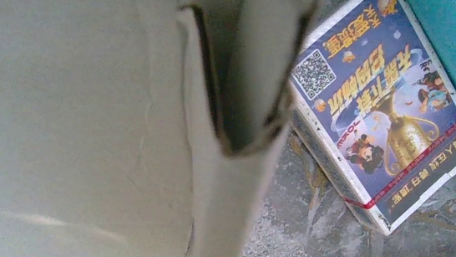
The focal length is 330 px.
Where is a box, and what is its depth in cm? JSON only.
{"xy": [378, 114], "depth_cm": 12.9}
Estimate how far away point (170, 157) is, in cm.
13.0
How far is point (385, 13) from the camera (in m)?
0.123
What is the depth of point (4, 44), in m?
0.112
